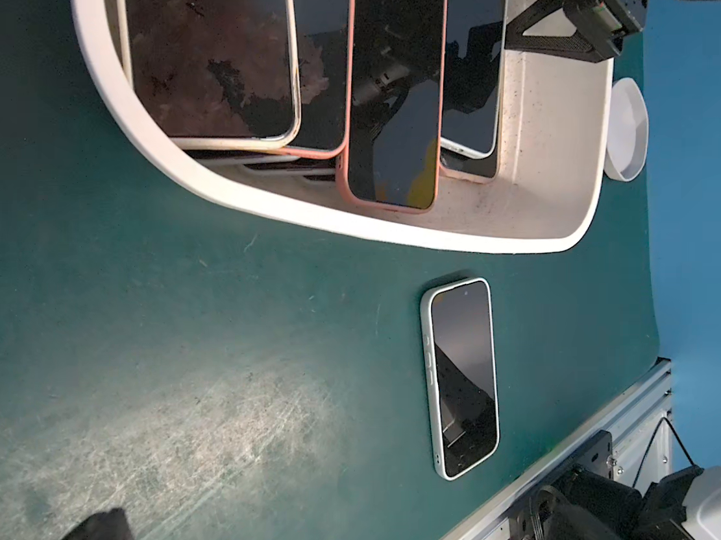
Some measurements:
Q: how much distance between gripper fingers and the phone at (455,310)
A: roughly 26.9 centimeters
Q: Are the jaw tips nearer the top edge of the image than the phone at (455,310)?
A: no
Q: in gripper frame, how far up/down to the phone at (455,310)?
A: 9.8 centimeters down
